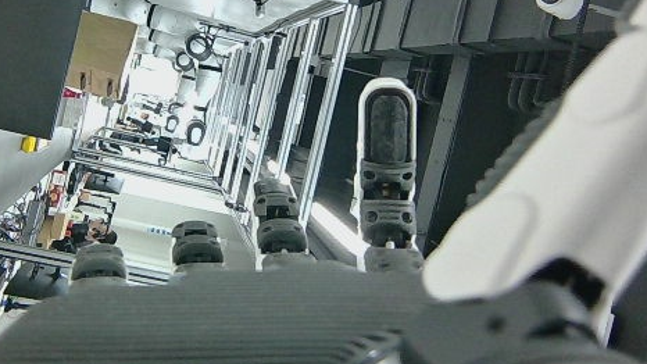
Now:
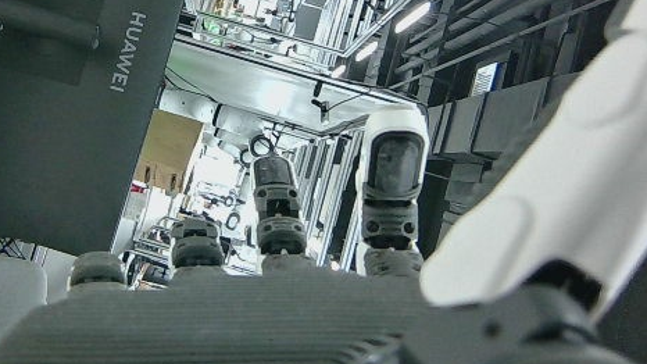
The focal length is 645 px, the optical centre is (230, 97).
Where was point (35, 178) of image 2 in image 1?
out of view
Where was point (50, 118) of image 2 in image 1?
out of view
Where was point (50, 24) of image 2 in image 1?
out of view
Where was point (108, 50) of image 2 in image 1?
out of view
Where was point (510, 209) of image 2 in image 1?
on the gripper
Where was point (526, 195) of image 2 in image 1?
on the gripper
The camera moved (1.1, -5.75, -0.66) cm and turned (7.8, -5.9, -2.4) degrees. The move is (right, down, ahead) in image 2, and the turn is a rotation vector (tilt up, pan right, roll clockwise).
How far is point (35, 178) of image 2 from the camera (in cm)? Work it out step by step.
Same point in image 1: out of view, so can't triangulate
Depth ≈ 84.3 cm
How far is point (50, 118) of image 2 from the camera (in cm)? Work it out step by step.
Same point in image 1: out of view, so can't triangulate
Depth ≈ 84.9 cm
